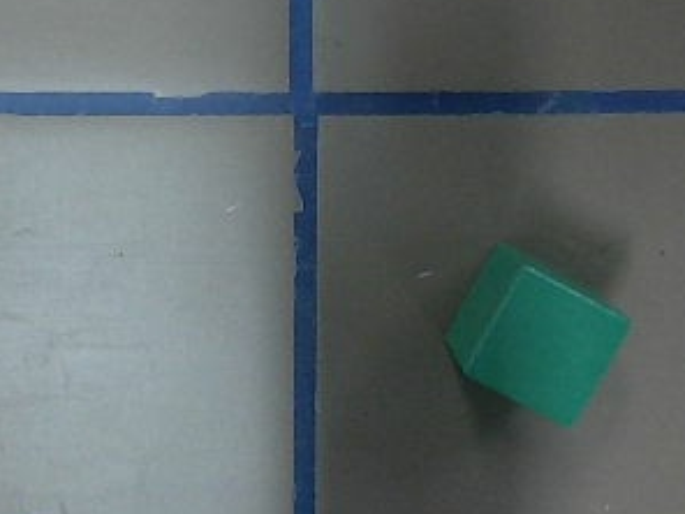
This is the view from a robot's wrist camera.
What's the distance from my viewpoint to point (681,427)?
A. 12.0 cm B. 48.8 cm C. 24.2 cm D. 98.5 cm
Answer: B. 48.8 cm
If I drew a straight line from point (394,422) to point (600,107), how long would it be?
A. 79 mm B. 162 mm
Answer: B. 162 mm
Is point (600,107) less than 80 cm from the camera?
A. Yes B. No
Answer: A. Yes
